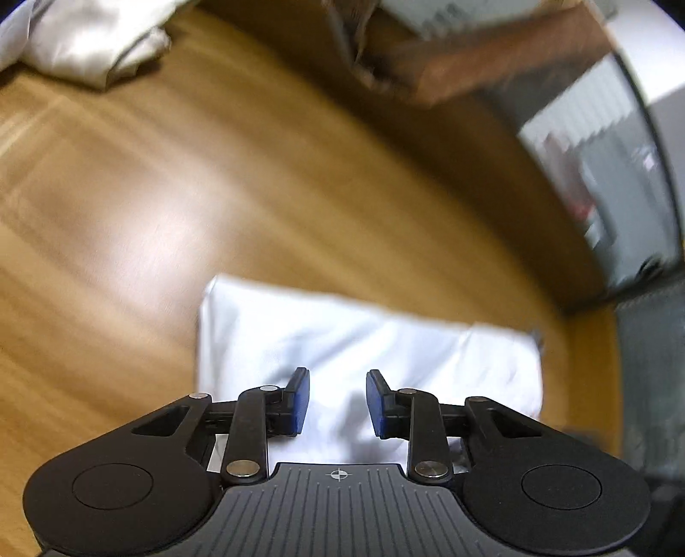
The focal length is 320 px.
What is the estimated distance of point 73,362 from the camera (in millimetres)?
122

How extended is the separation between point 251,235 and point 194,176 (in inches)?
2.40

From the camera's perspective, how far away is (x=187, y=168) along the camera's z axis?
0.643 ft

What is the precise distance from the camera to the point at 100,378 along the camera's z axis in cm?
12.9

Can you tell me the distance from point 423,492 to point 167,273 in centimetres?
17.6

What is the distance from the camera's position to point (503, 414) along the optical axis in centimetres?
8.4

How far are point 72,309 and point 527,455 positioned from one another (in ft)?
0.676

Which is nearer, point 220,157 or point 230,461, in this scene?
point 230,461

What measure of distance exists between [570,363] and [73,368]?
76.4 centimetres

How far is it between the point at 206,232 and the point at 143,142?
0.087 m

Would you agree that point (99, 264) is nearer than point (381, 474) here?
No

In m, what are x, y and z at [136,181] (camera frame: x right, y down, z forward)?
(-0.136, -0.072, 0.170)

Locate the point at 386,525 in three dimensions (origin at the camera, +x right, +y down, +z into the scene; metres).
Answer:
(0.008, 0.042, 0.045)

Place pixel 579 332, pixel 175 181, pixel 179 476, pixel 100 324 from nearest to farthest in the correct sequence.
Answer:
1. pixel 179 476
2. pixel 100 324
3. pixel 175 181
4. pixel 579 332

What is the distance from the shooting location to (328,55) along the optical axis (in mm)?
318

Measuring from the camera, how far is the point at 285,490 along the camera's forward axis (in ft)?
0.181

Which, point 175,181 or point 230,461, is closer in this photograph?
point 230,461

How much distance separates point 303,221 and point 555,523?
0.787 feet

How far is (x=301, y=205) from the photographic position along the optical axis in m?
0.248

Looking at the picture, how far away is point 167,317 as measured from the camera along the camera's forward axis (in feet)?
0.536

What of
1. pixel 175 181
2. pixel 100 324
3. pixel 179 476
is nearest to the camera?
pixel 179 476

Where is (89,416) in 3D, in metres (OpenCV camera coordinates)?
(-0.132, 0.065, 0.119)

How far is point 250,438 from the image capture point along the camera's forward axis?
7.4cm
